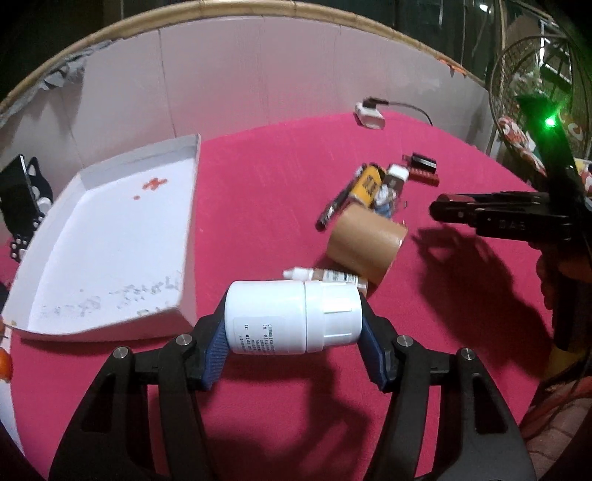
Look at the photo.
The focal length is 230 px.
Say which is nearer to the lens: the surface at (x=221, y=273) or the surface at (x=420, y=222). the surface at (x=221, y=273)
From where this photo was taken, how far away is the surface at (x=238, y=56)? ~30.6 cm
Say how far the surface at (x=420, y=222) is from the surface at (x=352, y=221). ~12.0 cm
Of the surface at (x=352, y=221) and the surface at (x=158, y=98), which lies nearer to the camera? the surface at (x=352, y=221)
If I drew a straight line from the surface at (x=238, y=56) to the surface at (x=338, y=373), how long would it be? ~48.0 cm
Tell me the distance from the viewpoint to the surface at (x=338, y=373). ~12.4 cm
